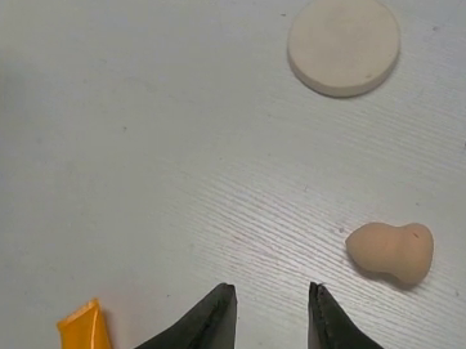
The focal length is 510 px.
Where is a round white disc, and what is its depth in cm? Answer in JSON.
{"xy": [345, 36], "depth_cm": 39.1}
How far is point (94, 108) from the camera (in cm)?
40.3
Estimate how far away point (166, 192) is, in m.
0.379
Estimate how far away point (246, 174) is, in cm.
37.8
